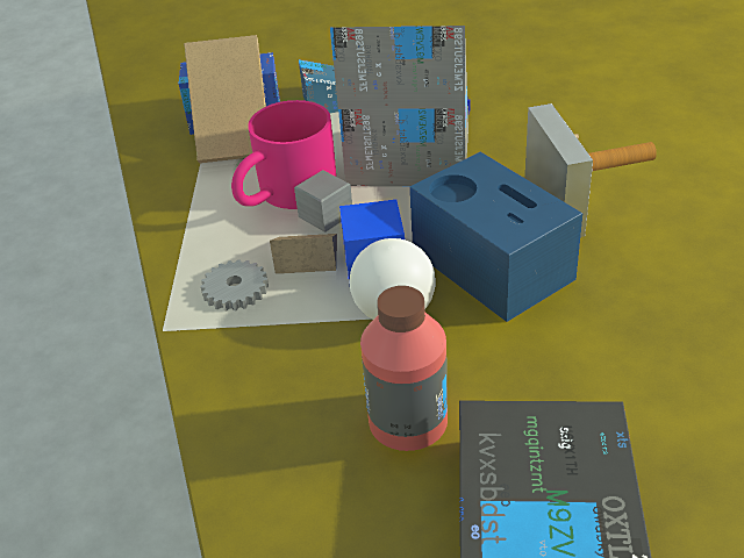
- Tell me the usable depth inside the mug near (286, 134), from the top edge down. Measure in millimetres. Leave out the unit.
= 65
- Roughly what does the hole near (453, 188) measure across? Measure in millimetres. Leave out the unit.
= 38
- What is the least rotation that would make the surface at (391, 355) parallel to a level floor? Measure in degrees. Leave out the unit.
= 56
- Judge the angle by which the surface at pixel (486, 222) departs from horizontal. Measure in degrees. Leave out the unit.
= 0
